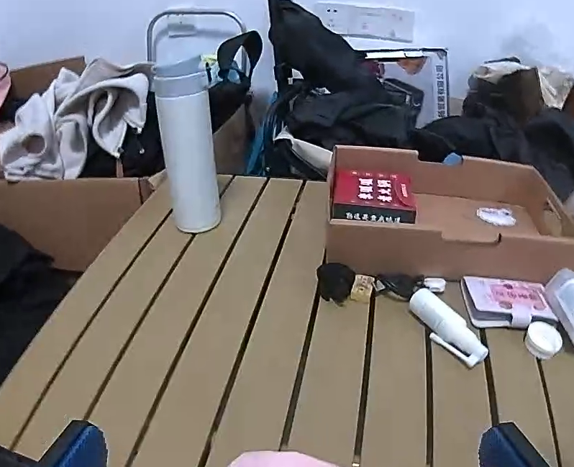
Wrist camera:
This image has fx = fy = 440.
Operator: What's the camera depth reading for the spot at (488,12)?
Robot: 94.3 cm.
Operator: For the spot at (80,416) and the cardboard tray @ (460,253), which is farther from the camera?
Robot: The cardboard tray @ (460,253).
Operator: Pick the farther one: the white flask @ (188,147) or the counter @ (223,343).
Robot: The white flask.
Operator: Find out if the spot at (227,21) is farther than 200 cm from the camera
Robot: Nope.
Operator: What's the depth to the spot at (457,323)?
Robot: 39.5 cm.
Operator: Estimate how far from the lens the red box @ (374,196) is.
Robot: 57.4 cm.
